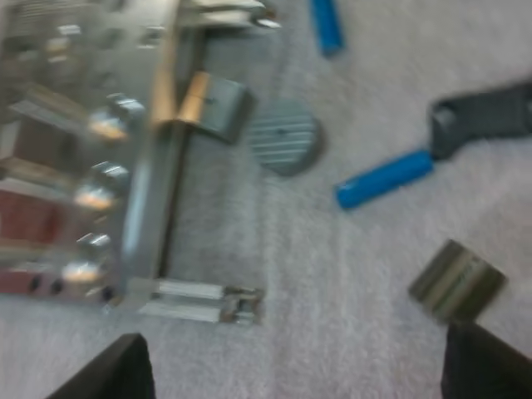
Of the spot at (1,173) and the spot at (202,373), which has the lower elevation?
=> The spot at (202,373).
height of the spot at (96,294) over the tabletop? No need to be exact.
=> 6 cm.
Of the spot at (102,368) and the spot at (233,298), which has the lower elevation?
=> The spot at (233,298).
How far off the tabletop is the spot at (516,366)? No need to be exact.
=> 25 cm.
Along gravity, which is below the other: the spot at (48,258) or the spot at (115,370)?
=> The spot at (48,258).
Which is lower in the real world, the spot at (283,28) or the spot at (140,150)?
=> The spot at (283,28).
